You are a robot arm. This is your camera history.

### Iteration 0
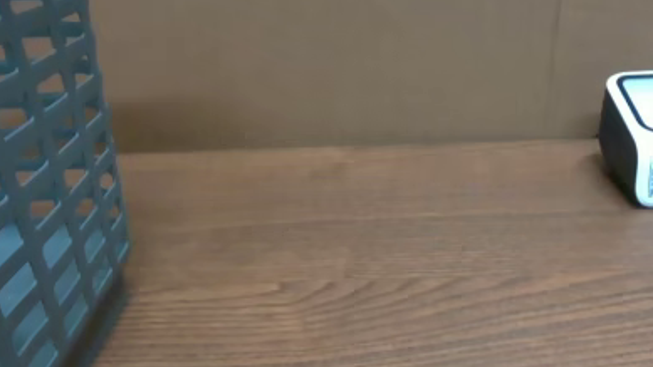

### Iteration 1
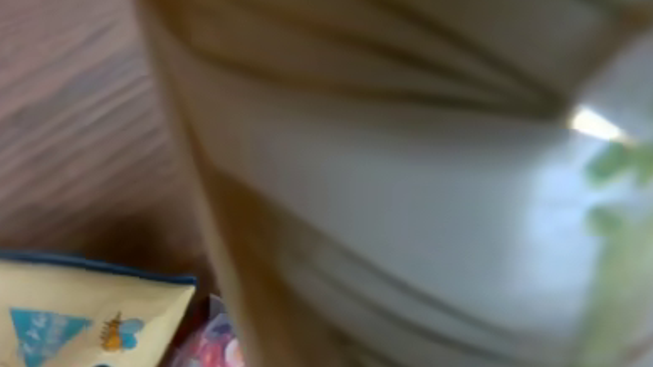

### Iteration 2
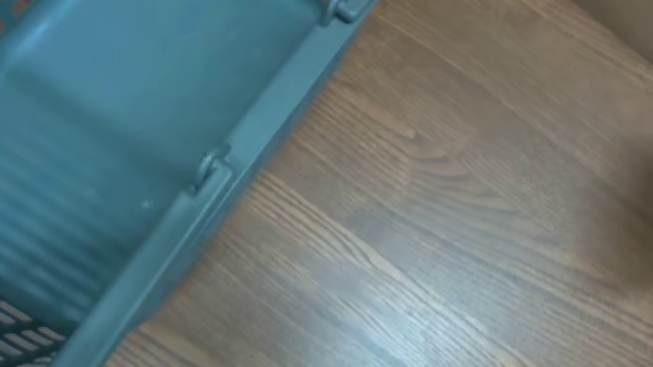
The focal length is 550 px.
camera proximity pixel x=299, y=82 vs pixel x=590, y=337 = Pixel x=299, y=82
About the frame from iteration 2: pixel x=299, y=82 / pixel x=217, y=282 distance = 0.283m
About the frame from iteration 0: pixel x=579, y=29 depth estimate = 0.550m
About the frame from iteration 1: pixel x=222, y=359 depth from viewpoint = 0.275m
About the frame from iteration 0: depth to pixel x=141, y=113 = 0.668m
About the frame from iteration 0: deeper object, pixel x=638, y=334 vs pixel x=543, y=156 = Pixel x=543, y=156
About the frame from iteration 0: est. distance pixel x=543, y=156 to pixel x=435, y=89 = 0.139m
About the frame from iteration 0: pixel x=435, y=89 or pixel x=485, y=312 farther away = Pixel x=435, y=89
